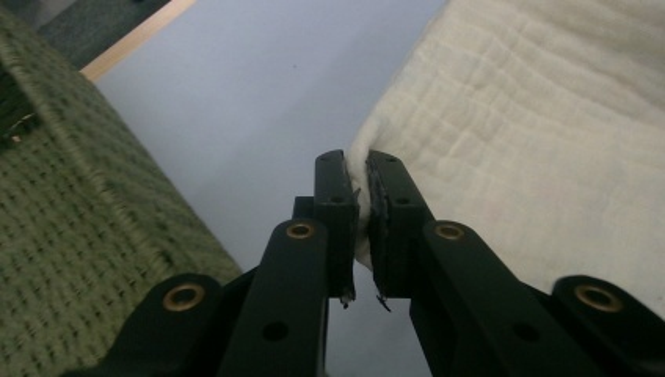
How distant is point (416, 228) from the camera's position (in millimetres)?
85

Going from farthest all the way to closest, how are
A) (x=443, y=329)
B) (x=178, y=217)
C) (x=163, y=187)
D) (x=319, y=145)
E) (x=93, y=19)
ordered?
(x=93, y=19)
(x=319, y=145)
(x=163, y=187)
(x=178, y=217)
(x=443, y=329)

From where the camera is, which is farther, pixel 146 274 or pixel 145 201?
pixel 146 274

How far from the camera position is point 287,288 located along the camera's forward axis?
6.1 cm

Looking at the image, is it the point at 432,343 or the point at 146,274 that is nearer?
the point at 432,343

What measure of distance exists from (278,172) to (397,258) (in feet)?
0.65

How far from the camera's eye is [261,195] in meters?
0.27

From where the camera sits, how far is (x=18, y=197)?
281mm

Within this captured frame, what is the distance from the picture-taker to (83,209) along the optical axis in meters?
0.27

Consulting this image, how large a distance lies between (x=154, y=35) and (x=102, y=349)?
0.27 metres

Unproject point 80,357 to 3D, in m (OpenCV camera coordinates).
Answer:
(-0.179, 0.119, 0.240)

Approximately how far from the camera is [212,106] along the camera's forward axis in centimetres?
29.5

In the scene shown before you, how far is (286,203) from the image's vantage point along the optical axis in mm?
264

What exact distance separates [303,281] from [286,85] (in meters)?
0.26

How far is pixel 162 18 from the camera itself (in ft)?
1.09

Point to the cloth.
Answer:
[502,124]

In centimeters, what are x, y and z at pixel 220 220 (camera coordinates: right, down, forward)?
(-8.7, 2.5, 26.4)

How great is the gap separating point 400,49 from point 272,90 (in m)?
0.12
